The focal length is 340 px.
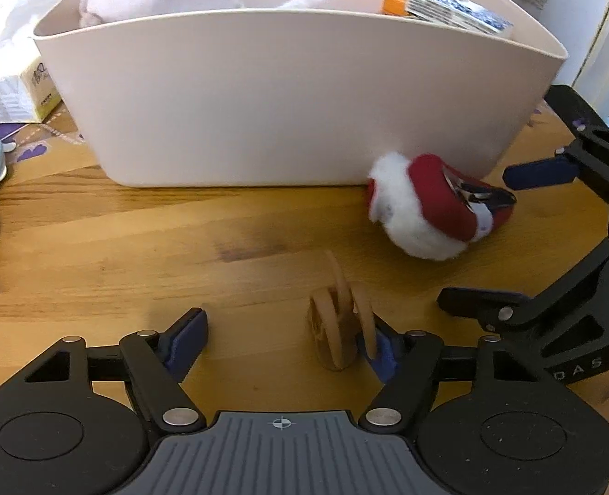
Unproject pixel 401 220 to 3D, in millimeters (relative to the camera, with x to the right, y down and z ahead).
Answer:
(46, -12, 159)

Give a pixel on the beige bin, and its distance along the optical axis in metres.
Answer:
(283,98), 0.137 metres

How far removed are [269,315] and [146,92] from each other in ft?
0.394

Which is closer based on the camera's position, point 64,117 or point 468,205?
point 468,205

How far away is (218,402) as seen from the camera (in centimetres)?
14.4

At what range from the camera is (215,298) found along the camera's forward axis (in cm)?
17.0

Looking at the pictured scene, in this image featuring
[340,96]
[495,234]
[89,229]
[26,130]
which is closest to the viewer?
[340,96]

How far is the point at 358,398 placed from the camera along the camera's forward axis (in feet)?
0.493

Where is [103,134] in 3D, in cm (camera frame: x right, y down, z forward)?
(-10.3, -5.8, 14.8)

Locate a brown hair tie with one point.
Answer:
(339, 325)

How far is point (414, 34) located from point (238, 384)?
167 millimetres

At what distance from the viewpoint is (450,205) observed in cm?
14.8

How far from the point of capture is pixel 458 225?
156 mm

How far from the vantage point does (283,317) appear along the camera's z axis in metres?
0.168

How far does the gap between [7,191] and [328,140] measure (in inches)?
9.76

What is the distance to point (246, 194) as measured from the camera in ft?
0.675

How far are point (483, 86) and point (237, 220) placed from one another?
0.151 m

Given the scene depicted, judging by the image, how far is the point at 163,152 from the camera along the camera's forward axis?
0.538 feet

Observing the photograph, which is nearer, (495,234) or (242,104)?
(242,104)
